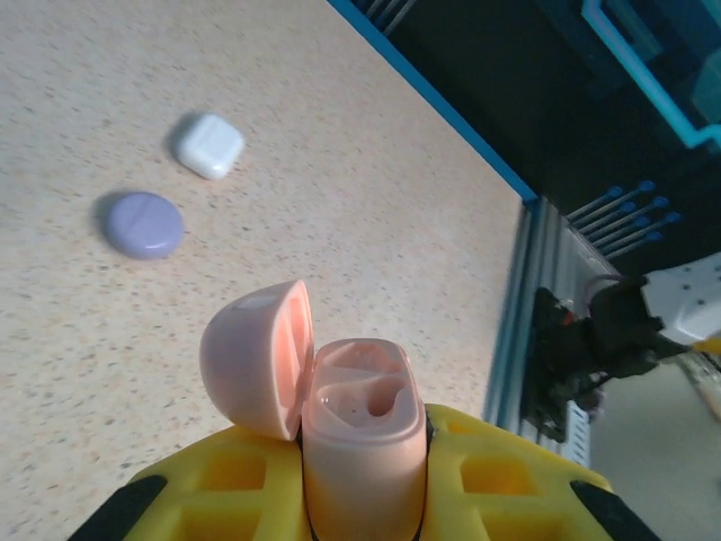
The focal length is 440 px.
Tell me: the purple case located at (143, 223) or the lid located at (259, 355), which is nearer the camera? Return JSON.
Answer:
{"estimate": "lid"}
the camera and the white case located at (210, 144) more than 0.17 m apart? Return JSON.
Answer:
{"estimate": true}
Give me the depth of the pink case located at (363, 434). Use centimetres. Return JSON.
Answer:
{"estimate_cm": 6}
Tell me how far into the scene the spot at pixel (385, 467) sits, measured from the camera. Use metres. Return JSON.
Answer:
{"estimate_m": 0.06}
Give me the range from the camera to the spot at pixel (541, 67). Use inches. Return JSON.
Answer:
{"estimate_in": 24}
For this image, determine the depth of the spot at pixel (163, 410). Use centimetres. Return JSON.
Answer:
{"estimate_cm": 27}
